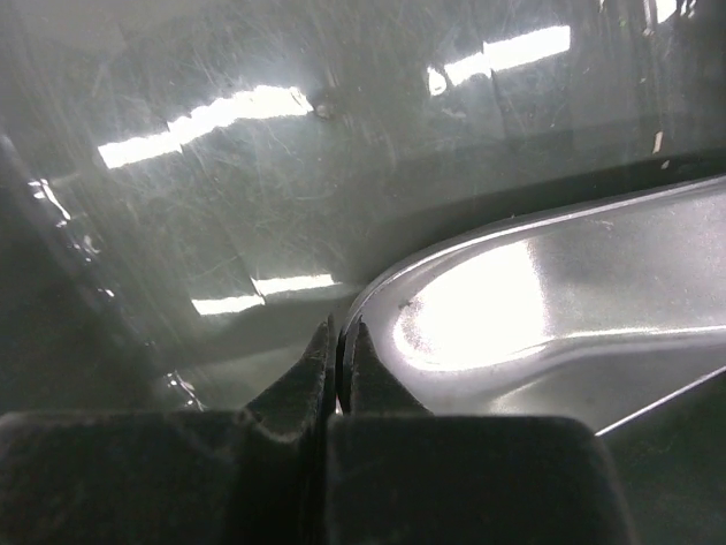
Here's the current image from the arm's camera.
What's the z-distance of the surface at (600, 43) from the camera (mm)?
136 millimetres
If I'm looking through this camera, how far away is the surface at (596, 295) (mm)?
166 millimetres
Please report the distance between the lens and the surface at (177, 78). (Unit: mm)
146 millimetres
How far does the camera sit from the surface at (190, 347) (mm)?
186 millimetres
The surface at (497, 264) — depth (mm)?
162 millimetres
